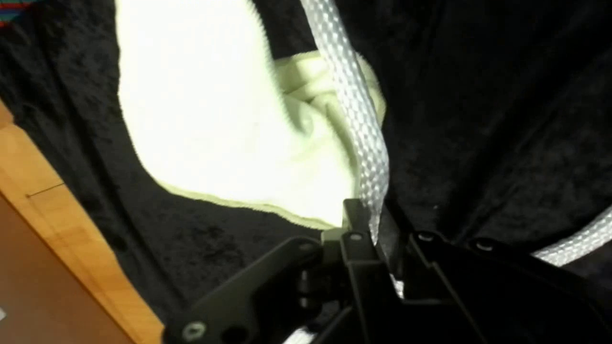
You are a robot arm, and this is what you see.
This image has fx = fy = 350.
Input: How far is the spot at pixel x=134, y=95 from me, looking through this camera in centimetres? Round it.
Output: Estimated at 25 cm.
Input: How far does the camera sit from the spot at pixel x=74, y=218 in centimetres? Round it.
Output: It's roughly 42 cm from the lens.
Input: Range to the spot at pixel x=595, y=68 in centimetres? Round it.
Output: Somewhere near 19 cm.
Input: The spot at pixel x=128, y=318 and the spot at pixel x=68, y=108: which of them is farther from the lens?
Output: The spot at pixel x=128, y=318 is deeper.
Input: What is the distance between the camera and the spot at pixel x=469, y=157 in centimetres? Round it.
Output: About 24 cm.
Input: Let me know the depth of the spot at pixel x=253, y=133. Give it in centimetres. Round it.
Output: The depth is 22 cm.
